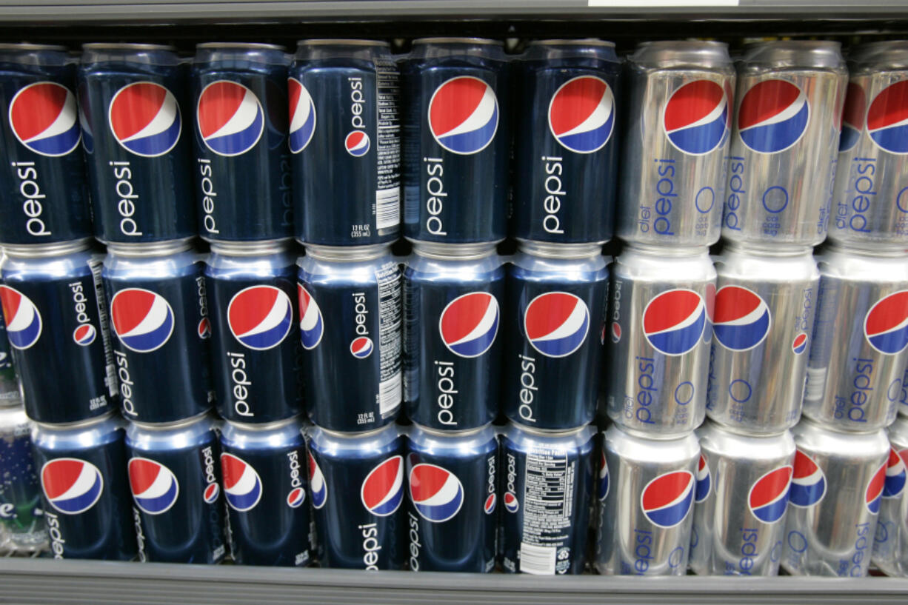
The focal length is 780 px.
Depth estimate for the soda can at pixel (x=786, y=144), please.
~459 mm

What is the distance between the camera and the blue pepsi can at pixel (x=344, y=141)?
~454 mm

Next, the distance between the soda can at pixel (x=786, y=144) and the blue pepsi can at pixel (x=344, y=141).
~259 mm

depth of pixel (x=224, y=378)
~498 mm

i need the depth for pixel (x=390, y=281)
~485 mm

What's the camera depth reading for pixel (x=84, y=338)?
~497 mm

